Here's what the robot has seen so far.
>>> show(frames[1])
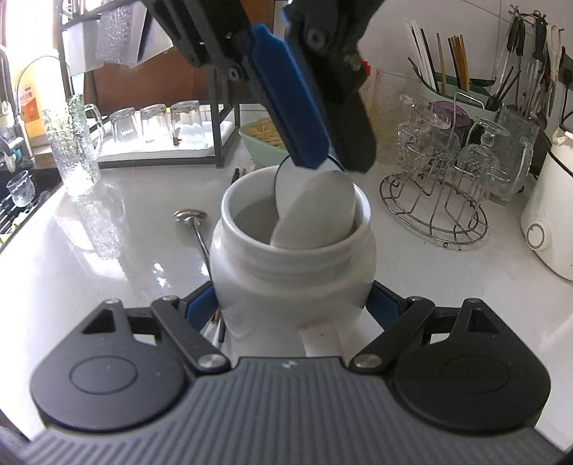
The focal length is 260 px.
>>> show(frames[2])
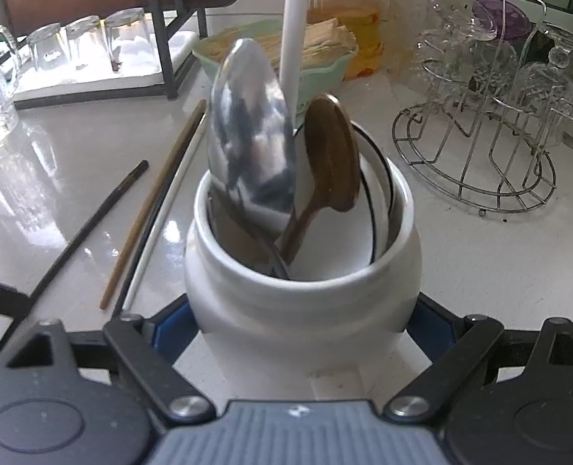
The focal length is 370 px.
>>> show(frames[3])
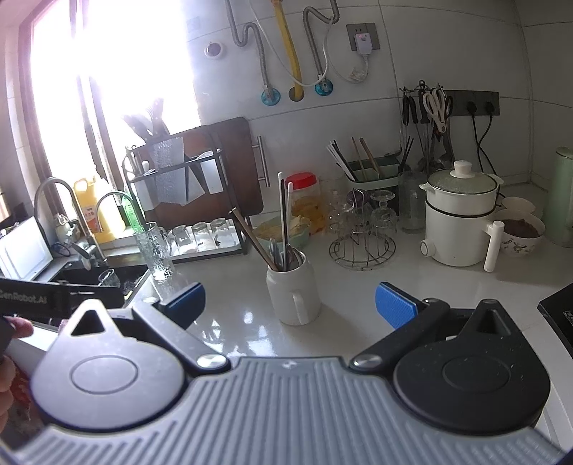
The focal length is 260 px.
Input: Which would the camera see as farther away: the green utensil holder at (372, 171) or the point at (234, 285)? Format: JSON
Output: {"value": "green utensil holder at (372, 171)"}
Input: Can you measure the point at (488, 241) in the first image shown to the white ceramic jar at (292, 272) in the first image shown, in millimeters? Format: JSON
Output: {"value_mm": 329}
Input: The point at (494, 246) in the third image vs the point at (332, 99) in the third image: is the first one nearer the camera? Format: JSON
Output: {"value": true}
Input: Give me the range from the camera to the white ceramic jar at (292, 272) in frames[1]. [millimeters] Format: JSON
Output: {"value_mm": 85}
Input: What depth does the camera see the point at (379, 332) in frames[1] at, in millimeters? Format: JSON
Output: {"value_mm": 190}
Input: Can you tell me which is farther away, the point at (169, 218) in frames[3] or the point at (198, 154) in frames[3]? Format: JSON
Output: {"value": "point at (169, 218) in frames[3]"}
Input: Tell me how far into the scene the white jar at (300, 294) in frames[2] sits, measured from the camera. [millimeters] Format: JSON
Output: {"value_mm": 79}
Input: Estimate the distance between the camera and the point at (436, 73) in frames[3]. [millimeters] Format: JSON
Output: {"value_mm": 648}
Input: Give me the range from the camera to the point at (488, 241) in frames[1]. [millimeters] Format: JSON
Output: {"value_mm": 280}
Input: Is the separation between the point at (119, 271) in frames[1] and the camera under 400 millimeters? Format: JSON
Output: {"value": true}
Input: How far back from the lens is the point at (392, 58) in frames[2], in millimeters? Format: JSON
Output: {"value_mm": 410}
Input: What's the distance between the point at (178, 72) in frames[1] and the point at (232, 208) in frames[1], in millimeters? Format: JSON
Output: {"value_mm": 414}
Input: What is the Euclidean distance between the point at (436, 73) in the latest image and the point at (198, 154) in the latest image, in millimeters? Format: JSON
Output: {"value_mm": 771}
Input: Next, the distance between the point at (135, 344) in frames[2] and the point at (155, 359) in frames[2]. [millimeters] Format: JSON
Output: {"value_mm": 8}
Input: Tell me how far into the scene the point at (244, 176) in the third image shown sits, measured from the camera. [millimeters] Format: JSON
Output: {"value_mm": 764}
